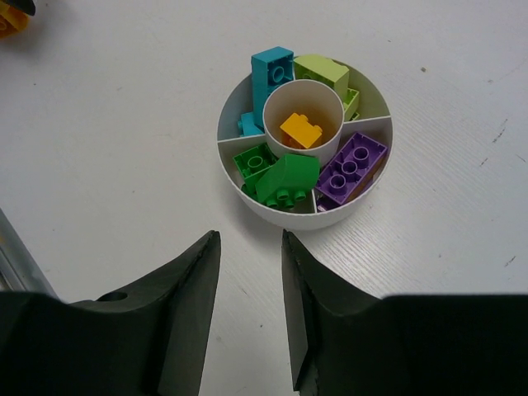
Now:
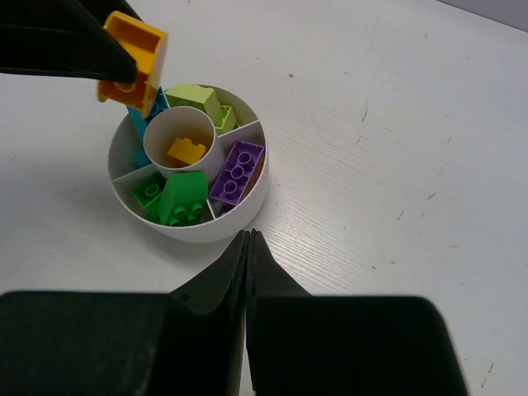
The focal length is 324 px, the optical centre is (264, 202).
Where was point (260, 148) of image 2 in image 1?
[382, 147]
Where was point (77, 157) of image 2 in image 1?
[177, 103]
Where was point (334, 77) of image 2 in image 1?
[474, 82]
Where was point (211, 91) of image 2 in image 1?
[346, 70]
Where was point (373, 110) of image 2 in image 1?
[511, 132]
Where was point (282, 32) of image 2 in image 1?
[426, 17]
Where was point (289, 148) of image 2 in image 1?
[400, 150]
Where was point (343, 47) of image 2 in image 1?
[495, 49]
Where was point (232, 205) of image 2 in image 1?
[336, 201]
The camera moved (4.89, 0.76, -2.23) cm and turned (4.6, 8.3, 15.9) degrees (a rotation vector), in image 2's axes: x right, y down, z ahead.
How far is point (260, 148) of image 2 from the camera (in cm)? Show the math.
In image 1: (382, 147)
Lens distortion: small
With the camera's turn undone = (382, 147) rotated by (-4.6, -8.3, -15.9) degrees = (316, 152)
Parallax in x = 316 − 260 = 56 px
Pixels from centre = 316 − 264 = 52 px
Depth = (focal length × move right − pixels from centre × move ahead) / parallax = (324 × 4.89 − 52 × (-2.23)) / 56 = (1584.36 − (-115.96)) / 56 = 1700.32 / 56 = 30.4 cm
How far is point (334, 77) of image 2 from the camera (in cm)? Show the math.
In image 1: (474, 82)
Lens distortion: small
With the camera's turn undone = (474, 82) rotated by (-4.6, -8.3, -15.9) degrees = (376, 76)
Parallax in x = 376 − 334 = 42 px
Pixels from centre = 376 − 264 = 112 px
Depth = (focal length × move right − pixels from centre × move ahead) / parallax = (324 × 4.89 − 112 × (-2.23)) / 42 = (1584.36 − (-249.76)) / 42 = 1834.12 / 42 = 43.7 cm
